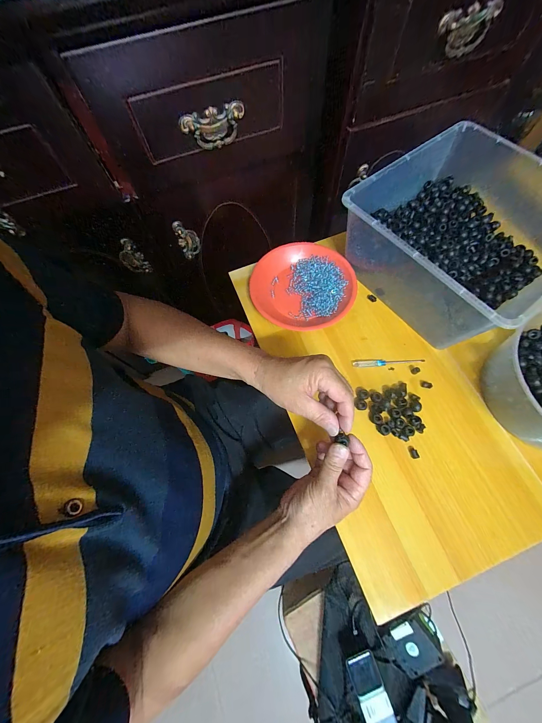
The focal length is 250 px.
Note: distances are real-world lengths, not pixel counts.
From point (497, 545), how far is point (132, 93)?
75.5 cm

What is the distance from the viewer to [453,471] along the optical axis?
391 millimetres

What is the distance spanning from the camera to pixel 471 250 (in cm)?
50.7

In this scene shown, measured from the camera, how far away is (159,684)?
267 mm

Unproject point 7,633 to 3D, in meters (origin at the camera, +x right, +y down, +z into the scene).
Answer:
(-0.148, 0.152, 0.142)

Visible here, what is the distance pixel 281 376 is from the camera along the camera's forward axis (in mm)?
300

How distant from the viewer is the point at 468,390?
431 mm

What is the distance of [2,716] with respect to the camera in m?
0.136

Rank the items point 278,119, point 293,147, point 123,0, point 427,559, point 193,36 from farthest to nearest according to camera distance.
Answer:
point 293,147, point 278,119, point 427,559, point 193,36, point 123,0

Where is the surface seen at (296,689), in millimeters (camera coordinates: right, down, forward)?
(64, 817, 633)

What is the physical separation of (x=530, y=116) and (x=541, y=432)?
66.4 cm

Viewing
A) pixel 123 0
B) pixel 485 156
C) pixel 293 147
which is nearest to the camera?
pixel 123 0

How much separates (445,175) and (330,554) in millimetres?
771

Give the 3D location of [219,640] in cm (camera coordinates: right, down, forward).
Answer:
(-5.7, 30.9, 28.2)

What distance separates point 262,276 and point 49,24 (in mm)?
369

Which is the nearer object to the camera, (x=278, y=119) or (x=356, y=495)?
(x=356, y=495)

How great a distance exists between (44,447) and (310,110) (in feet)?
1.794

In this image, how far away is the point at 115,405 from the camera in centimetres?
24.8

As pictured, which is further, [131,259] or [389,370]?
[131,259]

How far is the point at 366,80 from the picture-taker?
367mm

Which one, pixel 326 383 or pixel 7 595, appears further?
pixel 326 383

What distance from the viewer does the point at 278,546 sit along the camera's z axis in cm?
29.7

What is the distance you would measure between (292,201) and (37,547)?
63.9cm
